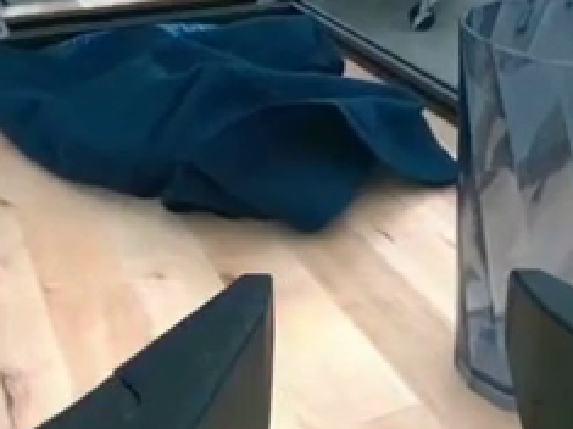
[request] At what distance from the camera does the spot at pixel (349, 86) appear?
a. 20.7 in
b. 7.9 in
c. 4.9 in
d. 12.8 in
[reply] a
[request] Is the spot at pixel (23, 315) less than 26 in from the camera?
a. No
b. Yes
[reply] b
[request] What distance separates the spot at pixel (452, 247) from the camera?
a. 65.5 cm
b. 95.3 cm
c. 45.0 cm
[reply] c
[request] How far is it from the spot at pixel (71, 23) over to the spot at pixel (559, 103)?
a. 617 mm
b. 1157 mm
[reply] a
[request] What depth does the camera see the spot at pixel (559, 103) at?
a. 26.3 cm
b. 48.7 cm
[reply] a
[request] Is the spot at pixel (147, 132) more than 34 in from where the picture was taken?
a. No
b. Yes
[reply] a
